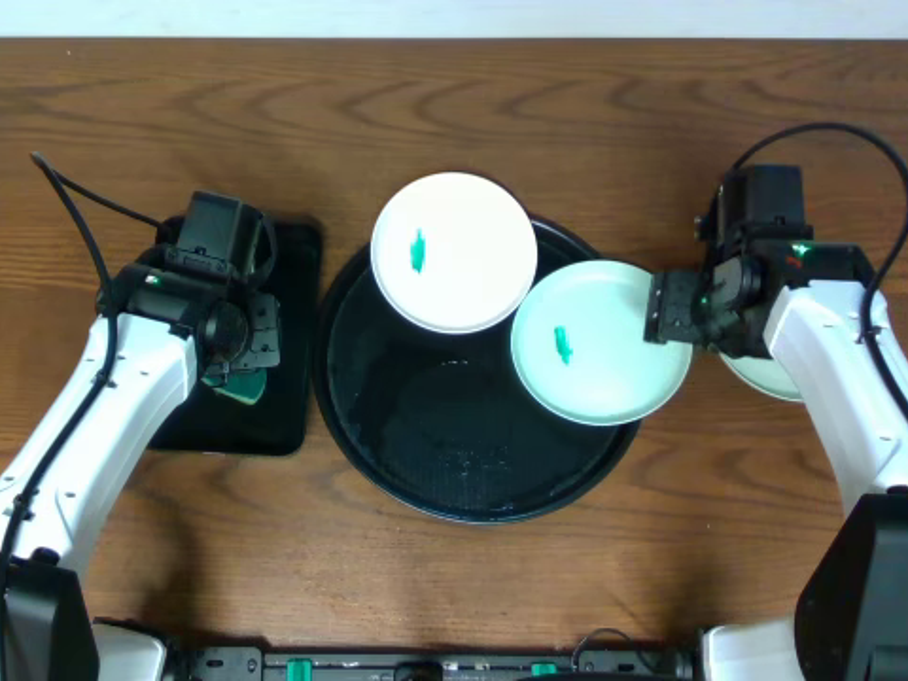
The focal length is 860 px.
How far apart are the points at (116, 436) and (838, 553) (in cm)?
39.6
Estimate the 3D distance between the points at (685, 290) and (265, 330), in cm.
37.4
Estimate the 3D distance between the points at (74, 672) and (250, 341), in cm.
34.8
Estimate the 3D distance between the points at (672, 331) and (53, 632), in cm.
57.4
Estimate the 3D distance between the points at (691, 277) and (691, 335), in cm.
5.3
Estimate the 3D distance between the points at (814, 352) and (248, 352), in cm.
43.4
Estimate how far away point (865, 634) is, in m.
0.434
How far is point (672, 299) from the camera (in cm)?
77.1
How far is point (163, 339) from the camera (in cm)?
54.0
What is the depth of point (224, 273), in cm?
62.7
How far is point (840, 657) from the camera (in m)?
0.449
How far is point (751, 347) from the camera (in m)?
0.759
